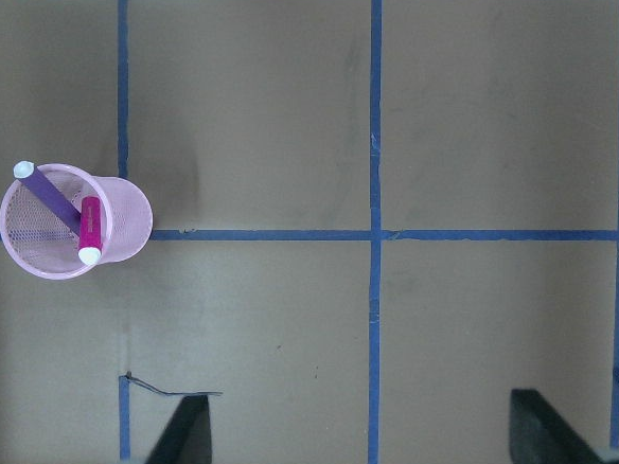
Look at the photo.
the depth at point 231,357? Approximately 48.9 centimetres.
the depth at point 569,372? Approximately 47.9 centimetres.
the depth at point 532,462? Approximately 12.9 centimetres.
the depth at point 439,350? Approximately 48.2 centimetres.
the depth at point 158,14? Approximately 47.4 centimetres.
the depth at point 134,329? Approximately 49.1 centimetres.
